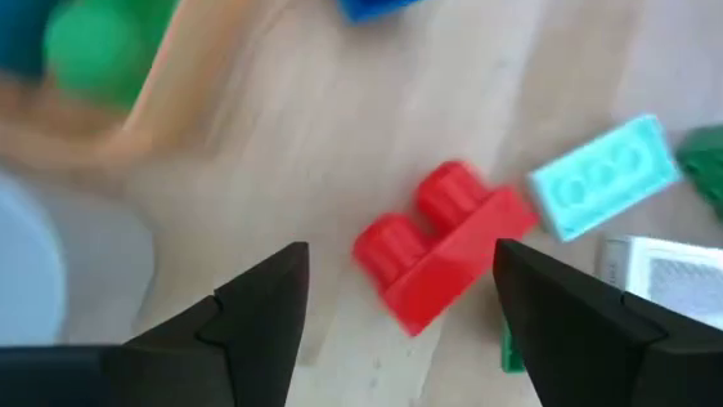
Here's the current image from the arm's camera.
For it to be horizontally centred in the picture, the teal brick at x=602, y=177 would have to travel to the left.
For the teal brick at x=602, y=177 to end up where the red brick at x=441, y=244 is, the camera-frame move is 7.5 cm to the left, 2.3 cm down and 3.3 cm back.
